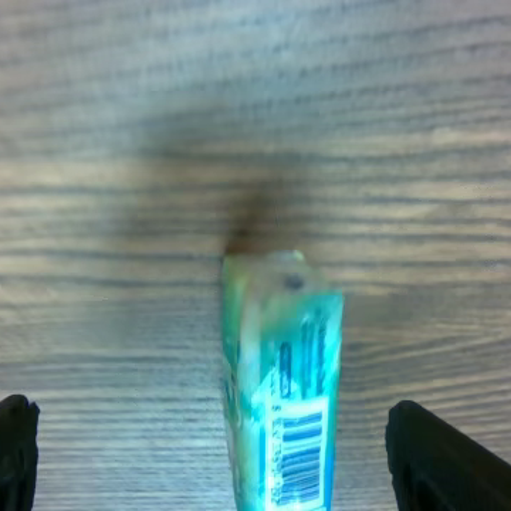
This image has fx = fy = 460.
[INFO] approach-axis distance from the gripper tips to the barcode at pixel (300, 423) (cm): 1
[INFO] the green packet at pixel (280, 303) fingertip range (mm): 29
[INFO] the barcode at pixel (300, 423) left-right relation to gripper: right
